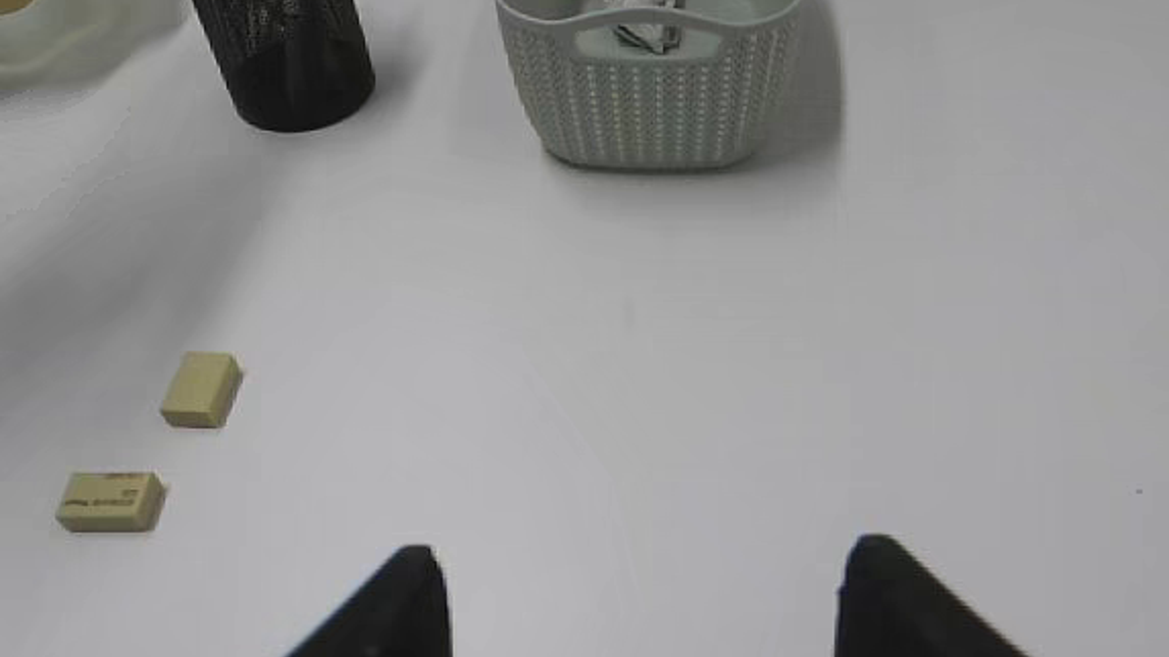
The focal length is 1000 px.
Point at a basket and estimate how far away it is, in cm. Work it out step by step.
Location: (615, 107)
Opposite edges: (511, 64), (792, 64)
Span in the image = 792 - 511 = 281 px
Actual span ≈ 13.1 cm
Distance from the camera = focal length * actual span / span in the image = 1000 * 13.1 / 281 = 46.6 cm
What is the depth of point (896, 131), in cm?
52.6
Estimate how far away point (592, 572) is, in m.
0.375
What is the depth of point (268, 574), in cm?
37.7
